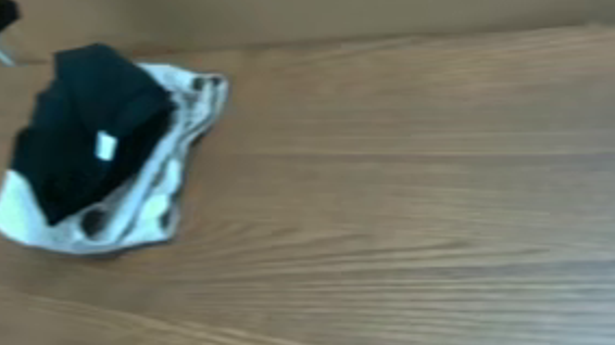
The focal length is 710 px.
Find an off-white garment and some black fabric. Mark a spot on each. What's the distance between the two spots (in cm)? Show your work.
Off-white garment: at (137, 220), depth ≈ 83.3 cm
Black fabric: at (105, 98), depth ≈ 85.8 cm
Offset in the image plane ≈ 15.2 cm
Depth offset = 85.8 − 83.3 = 2.5 cm
Total distance = √(offset in the image plane² + depth offset²) = √(15.2² + 2.5²) = 15.4 cm
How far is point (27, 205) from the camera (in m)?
0.91
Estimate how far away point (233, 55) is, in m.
0.96
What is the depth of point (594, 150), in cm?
65.2
